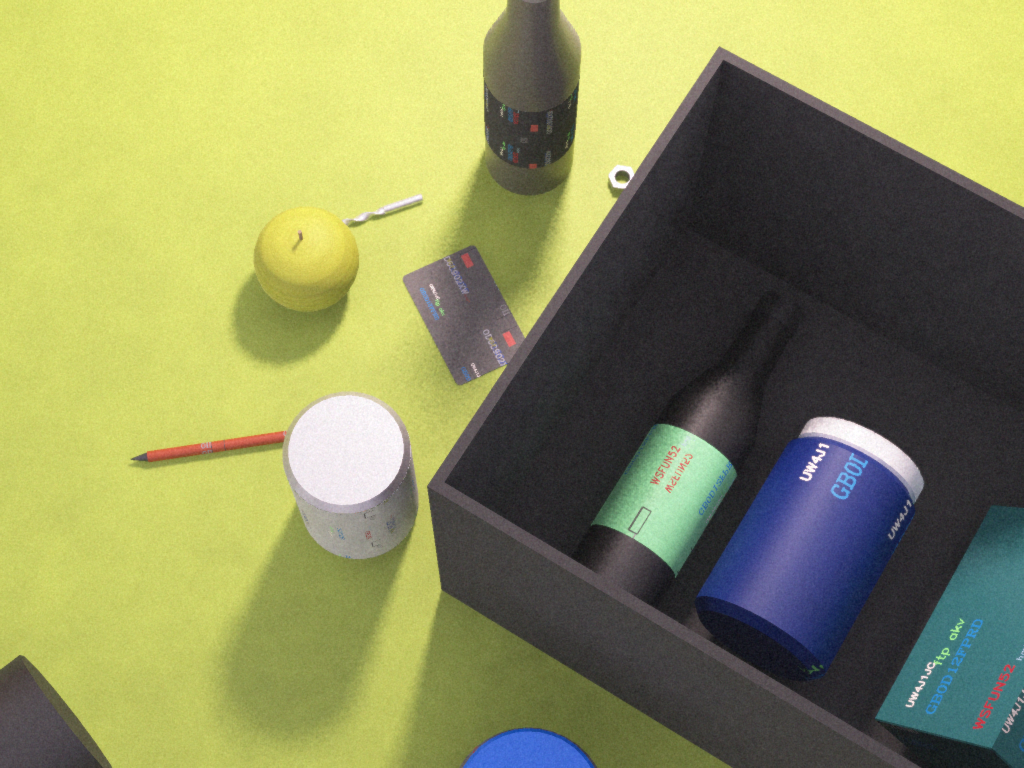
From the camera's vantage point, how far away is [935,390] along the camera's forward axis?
3.802 ft

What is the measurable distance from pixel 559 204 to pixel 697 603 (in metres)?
0.300

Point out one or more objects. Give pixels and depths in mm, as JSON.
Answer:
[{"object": "jar", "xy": [811, 548], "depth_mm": 1033}, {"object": "nut", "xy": [616, 173], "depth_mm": 1209}]

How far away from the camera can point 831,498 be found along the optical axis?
3.423 ft

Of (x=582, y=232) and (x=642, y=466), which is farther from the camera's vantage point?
(x=582, y=232)

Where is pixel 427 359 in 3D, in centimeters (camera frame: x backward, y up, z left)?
(-116.8, 1.6, 5.5)

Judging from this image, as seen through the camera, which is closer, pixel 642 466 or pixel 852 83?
pixel 642 466

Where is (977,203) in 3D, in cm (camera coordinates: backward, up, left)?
(-97.4, 9.8, -25.2)

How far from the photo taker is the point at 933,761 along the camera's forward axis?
41.63 inches

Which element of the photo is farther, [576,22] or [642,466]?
[576,22]

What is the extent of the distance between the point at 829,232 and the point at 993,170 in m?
0.188

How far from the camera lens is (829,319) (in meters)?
1.176

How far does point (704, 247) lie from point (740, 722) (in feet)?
1.166

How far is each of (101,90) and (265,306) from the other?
0.658ft

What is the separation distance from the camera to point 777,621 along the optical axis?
1.018 meters

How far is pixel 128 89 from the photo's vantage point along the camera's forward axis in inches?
48.66

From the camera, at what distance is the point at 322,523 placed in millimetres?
1054

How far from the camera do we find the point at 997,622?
40.52 inches
